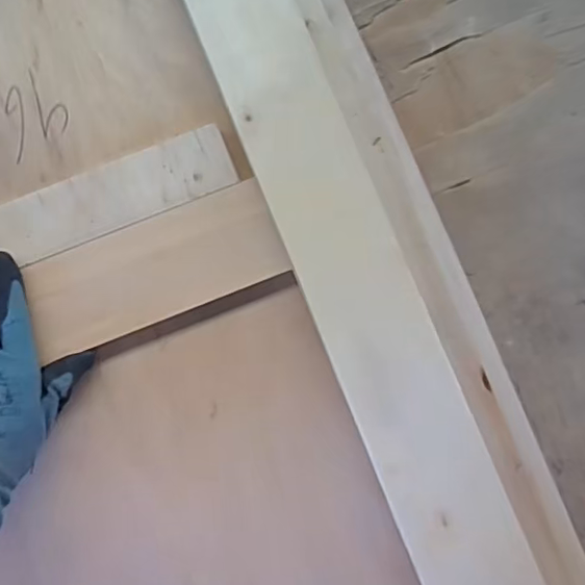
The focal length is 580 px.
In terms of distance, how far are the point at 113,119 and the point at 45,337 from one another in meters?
0.169

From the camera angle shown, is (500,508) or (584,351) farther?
(584,351)

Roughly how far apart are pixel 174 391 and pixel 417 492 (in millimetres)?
174

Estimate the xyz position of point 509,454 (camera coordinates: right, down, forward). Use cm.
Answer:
(13.9, 10.4, 41.3)

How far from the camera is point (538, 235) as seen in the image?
0.458m

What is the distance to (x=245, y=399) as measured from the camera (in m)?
0.416

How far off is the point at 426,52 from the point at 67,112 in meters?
0.277

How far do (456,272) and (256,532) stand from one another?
228 millimetres

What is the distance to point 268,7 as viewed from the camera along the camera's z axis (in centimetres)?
39.3

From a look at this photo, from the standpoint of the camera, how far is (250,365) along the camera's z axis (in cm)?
41.4

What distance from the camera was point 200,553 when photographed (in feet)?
1.358

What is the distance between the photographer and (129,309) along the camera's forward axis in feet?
1.296

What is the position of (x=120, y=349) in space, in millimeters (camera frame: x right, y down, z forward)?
(-126, 39, 404)

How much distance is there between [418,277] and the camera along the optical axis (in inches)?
15.76

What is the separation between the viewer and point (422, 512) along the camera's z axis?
39.4 cm

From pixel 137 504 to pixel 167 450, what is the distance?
0.141ft

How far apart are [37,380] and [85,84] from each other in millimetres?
219

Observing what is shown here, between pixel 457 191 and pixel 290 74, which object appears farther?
pixel 457 191

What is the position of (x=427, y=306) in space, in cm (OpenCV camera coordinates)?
(8.5, 0.7, 40.0)

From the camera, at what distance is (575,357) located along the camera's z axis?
0.458 m

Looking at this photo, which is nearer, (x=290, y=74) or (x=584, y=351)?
(x=290, y=74)
